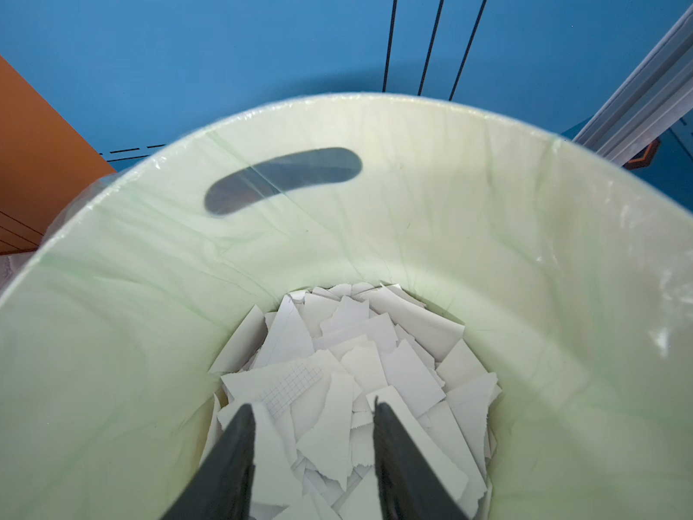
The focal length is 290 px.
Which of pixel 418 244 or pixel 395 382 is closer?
pixel 418 244

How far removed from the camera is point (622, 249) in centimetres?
12.2

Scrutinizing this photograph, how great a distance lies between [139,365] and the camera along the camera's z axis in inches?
6.05

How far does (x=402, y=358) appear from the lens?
283 mm

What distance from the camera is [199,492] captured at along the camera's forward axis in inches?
2.31

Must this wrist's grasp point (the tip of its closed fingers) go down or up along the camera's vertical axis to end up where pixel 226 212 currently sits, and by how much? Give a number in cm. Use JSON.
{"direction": "up", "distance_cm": 7.4}

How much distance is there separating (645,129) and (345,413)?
0.419 meters

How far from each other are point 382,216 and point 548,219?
0.282ft

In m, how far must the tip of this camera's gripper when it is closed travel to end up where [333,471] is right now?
0.186

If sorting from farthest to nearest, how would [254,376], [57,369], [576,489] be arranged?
[254,376] → [576,489] → [57,369]

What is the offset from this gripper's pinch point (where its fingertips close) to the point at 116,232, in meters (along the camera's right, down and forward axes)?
(-0.091, -0.060, 0.022)

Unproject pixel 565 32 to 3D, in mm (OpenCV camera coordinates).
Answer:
(193, -190, 280)

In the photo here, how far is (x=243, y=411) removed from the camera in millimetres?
86

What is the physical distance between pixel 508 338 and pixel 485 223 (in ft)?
0.271

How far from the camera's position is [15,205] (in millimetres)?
348

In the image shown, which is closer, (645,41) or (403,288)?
(403,288)

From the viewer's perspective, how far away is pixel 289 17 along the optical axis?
227mm

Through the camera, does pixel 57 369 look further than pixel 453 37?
No

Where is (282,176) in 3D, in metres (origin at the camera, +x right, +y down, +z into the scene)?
(-0.037, -0.044, 0.158)

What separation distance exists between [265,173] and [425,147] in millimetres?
83

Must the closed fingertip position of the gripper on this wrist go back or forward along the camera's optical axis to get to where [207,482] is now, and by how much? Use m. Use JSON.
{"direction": "back", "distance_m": 0.035}

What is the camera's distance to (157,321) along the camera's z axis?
159 millimetres

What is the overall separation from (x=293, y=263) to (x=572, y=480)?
0.668 ft

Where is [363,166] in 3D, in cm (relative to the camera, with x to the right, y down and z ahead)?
(0.8, -4.9, 16.3)

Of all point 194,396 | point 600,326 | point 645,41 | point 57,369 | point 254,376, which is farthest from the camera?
point 645,41

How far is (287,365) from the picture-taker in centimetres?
27.1

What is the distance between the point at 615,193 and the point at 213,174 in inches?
6.45
